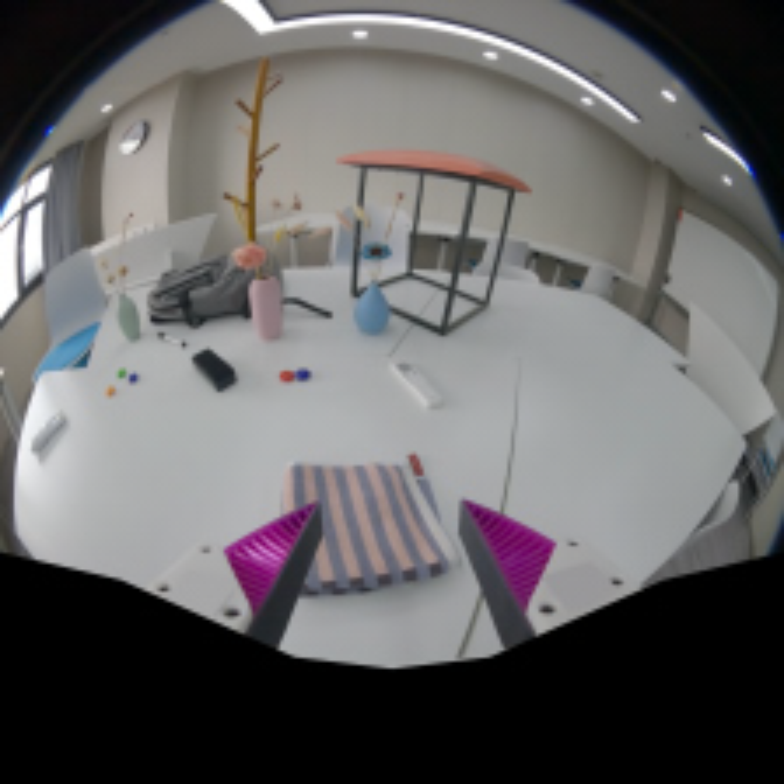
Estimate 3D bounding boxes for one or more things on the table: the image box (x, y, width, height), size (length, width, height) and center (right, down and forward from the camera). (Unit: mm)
- striped cloth: [284, 466, 174, 129], [197, 178, 31], [-34, 169, 364] mm

